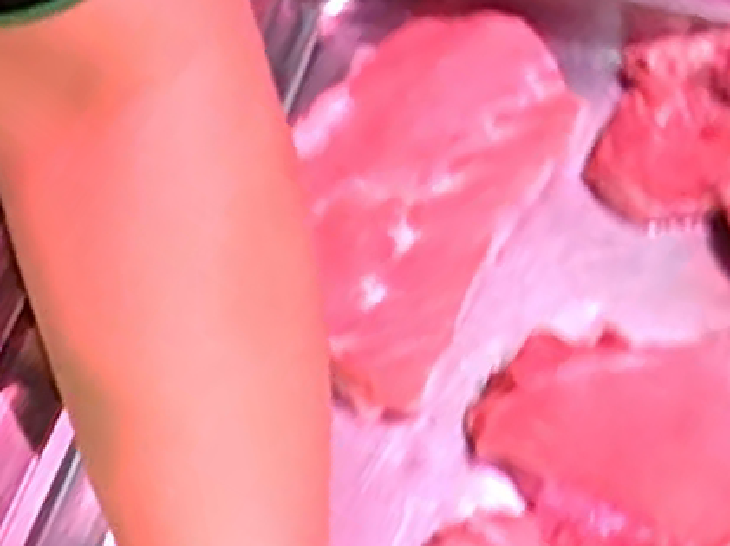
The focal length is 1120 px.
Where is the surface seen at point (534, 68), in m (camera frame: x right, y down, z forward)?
(0.096, -0.116, 0.638)

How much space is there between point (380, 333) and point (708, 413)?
16.9 centimetres

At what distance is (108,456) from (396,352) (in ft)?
0.96

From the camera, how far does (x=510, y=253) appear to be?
0.66 meters

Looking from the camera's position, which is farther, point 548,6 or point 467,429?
point 548,6

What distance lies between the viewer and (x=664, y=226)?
64.8 cm

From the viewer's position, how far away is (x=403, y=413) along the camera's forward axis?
1.936 feet

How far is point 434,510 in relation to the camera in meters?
0.58

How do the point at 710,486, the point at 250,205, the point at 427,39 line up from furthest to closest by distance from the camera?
the point at 427,39 → the point at 710,486 → the point at 250,205

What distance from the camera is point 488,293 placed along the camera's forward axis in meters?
0.65

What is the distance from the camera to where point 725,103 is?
0.65 m

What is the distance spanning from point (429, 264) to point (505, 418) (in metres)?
0.09

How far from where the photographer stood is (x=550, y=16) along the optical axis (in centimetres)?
70.5

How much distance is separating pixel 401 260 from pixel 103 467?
11.83 inches

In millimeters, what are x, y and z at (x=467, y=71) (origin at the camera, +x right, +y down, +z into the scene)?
(58, -114, 642)

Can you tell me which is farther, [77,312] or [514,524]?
[514,524]

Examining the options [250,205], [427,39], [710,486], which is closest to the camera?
[250,205]

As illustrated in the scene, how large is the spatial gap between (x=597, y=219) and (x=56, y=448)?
398 mm

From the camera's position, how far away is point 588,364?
22.32 inches

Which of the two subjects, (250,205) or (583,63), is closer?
(250,205)

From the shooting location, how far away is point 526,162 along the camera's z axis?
24.26 inches

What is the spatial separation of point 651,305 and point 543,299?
60 mm

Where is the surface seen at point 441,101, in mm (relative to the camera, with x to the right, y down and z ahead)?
(43, -97, 639)
